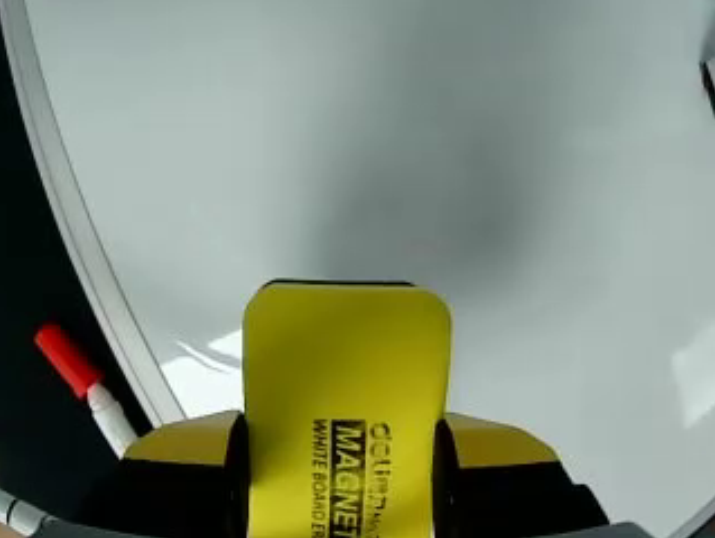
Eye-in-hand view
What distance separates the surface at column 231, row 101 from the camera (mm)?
192 mm

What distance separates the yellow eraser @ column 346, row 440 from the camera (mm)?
100 mm

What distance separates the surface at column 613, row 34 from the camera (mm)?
203 mm

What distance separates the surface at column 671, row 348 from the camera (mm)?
216 mm

